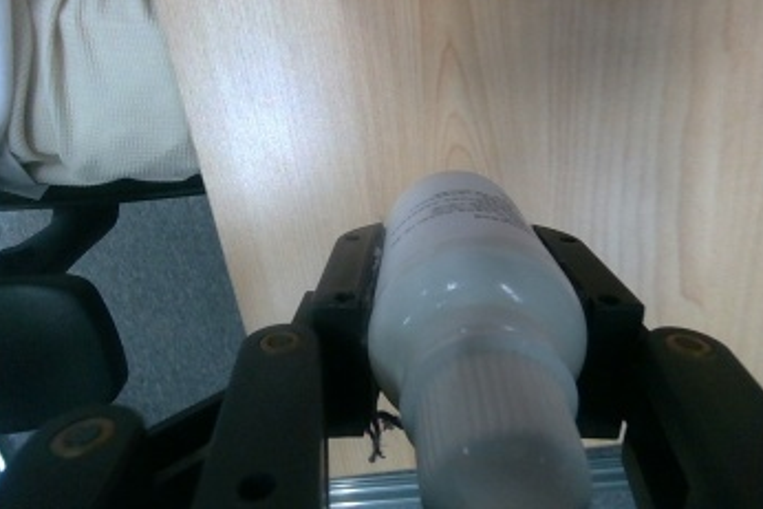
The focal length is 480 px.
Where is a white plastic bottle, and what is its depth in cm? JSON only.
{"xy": [477, 327], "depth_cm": 6.5}
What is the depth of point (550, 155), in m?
0.24
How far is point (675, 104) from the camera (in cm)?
22.9
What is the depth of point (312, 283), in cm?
25.5
